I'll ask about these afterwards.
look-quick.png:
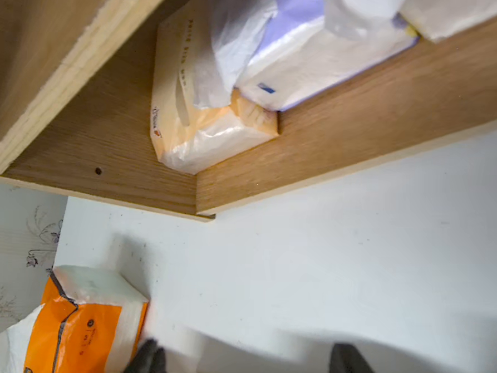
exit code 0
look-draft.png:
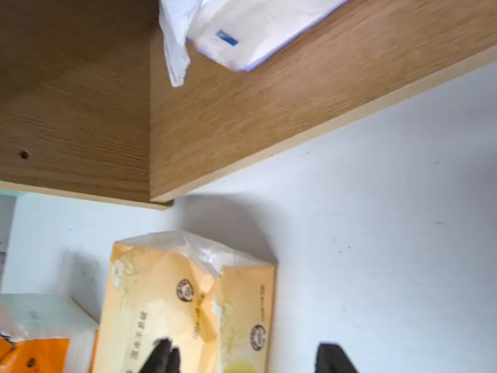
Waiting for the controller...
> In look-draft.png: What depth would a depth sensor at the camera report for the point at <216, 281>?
approx. 0.18 m
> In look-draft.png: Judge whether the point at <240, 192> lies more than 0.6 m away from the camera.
no
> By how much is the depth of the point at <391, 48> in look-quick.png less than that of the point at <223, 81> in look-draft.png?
0.04 m
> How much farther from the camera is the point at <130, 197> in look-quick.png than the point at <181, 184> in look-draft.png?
0.04 m
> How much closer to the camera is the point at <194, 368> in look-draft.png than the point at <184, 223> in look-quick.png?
0.16 m
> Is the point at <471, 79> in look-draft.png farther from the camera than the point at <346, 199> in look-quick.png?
no
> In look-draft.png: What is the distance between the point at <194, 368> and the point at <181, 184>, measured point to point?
approx. 0.10 m
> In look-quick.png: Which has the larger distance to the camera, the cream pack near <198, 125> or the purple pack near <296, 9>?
the cream pack
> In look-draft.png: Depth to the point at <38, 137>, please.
approx. 0.22 m
